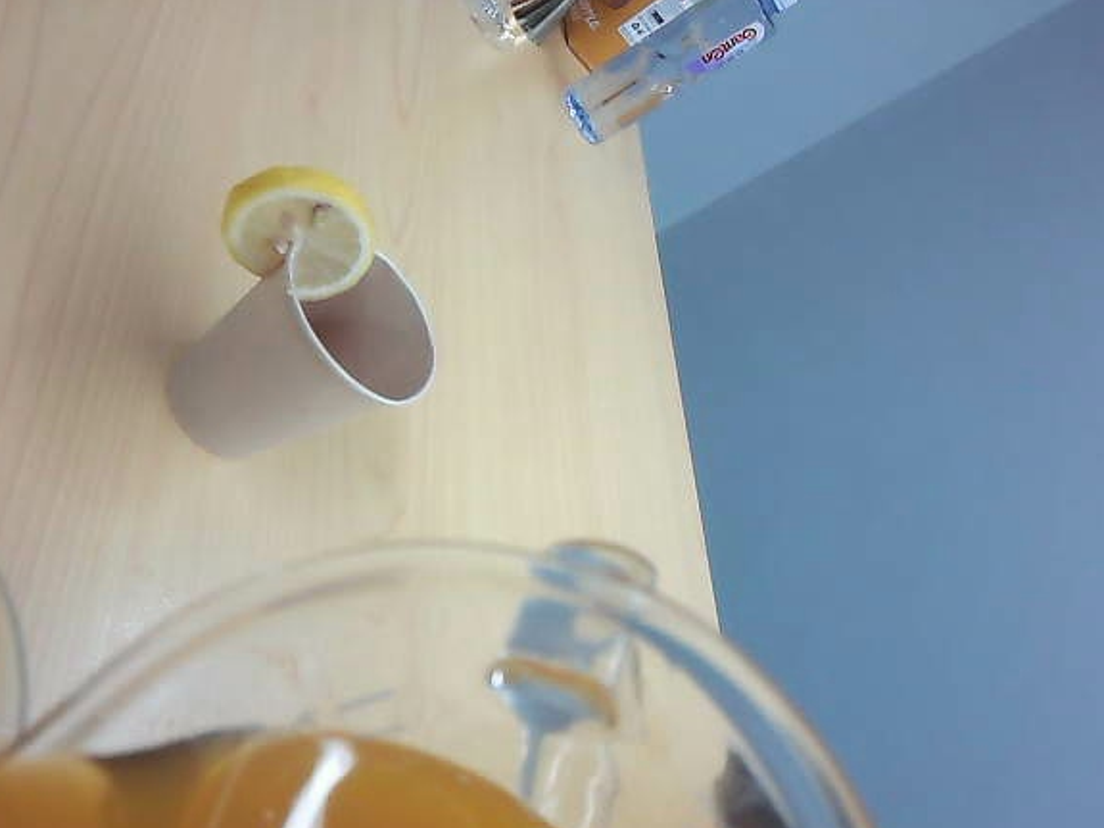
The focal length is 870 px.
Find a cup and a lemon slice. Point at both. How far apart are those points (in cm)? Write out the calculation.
Cup: at (283, 367), depth ≈ 32.7 cm
Lemon slice: at (292, 214), depth ≈ 31.8 cm
Gap in the image plane ≈ 5.5 cm
Depth gap = 32.7 − 31.8 = 0.9 cm
Straight-line distance = √(gap in the image plane² + depth gap²) = √(5.5² + 0.9²) = 5.6 cm
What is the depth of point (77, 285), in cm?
35.1
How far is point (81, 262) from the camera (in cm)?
35.6
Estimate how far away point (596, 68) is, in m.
0.946
